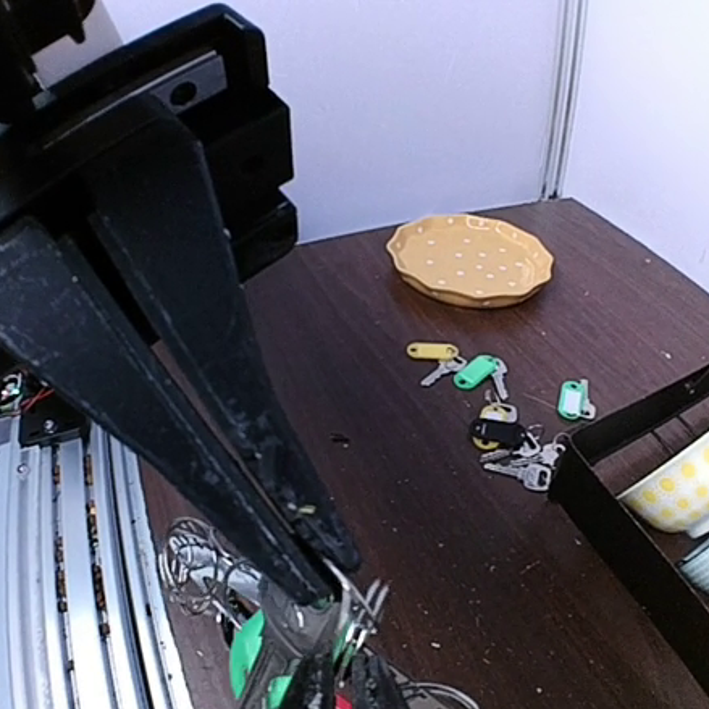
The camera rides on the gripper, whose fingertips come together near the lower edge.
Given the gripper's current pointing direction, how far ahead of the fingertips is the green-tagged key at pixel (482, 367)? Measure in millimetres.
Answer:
about 396 millimetres
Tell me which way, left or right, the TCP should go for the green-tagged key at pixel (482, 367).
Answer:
right
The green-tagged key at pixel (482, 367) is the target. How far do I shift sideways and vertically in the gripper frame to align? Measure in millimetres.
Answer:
right 135 millimetres and down 94 millimetres
